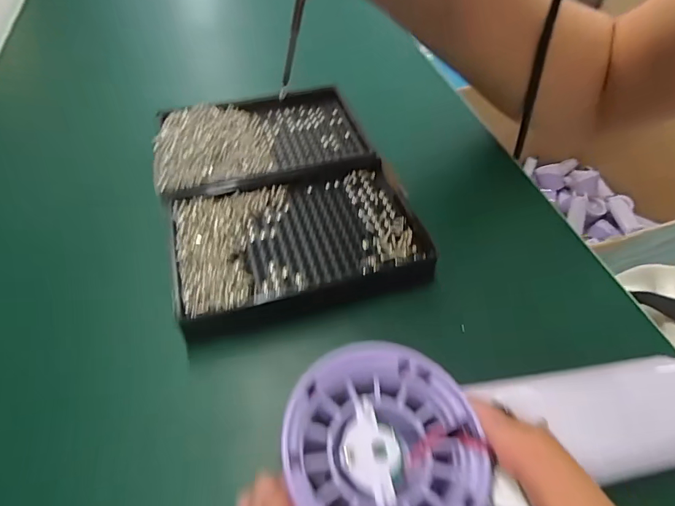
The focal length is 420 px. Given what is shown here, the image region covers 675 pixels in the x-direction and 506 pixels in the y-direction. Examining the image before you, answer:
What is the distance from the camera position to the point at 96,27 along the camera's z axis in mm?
679

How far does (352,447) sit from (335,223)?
0.452 ft

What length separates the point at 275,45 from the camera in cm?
88.4

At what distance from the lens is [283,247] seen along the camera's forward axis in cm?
23.6

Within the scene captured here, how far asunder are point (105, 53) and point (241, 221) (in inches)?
24.78

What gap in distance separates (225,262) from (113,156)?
0.603 m

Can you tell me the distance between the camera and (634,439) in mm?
161

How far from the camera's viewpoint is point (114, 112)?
710mm

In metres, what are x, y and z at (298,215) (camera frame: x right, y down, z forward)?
(-0.023, -0.022, 0.253)

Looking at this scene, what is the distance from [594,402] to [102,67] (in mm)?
794

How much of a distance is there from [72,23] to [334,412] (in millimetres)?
766

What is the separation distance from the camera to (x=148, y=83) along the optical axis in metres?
0.754

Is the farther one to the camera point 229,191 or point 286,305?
point 229,191

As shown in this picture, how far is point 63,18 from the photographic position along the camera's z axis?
0.636 metres

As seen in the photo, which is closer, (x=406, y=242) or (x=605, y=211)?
(x=406, y=242)

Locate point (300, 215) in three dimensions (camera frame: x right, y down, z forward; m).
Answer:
(-0.022, -0.023, 0.253)

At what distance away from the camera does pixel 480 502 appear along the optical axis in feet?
0.399

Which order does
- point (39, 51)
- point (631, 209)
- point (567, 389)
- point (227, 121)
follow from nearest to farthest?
1. point (567, 389)
2. point (227, 121)
3. point (39, 51)
4. point (631, 209)

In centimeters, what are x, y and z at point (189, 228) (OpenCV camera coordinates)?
(-8.3, -1.4, 23.8)

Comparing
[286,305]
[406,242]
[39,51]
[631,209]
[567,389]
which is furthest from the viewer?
[631,209]

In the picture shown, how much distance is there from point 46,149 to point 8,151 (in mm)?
47

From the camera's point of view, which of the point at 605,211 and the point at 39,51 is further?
the point at 605,211

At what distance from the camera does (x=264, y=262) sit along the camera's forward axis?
0.754ft
